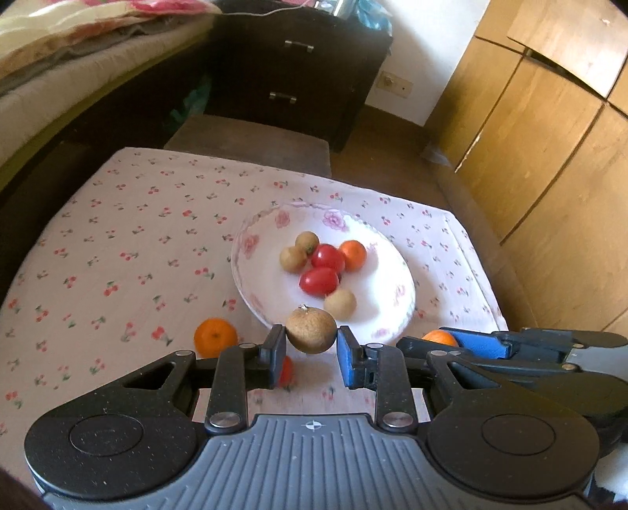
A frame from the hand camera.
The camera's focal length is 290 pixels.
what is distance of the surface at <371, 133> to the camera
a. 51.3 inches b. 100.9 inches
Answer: a
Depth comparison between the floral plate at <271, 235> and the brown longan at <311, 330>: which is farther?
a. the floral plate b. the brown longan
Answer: a
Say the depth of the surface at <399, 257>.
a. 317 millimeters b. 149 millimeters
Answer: a
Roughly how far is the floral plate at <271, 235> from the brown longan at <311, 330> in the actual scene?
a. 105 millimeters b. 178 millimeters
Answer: b
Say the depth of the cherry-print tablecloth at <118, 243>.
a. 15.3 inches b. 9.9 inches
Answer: b
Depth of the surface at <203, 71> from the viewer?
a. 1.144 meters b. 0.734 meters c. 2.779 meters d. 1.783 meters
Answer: b
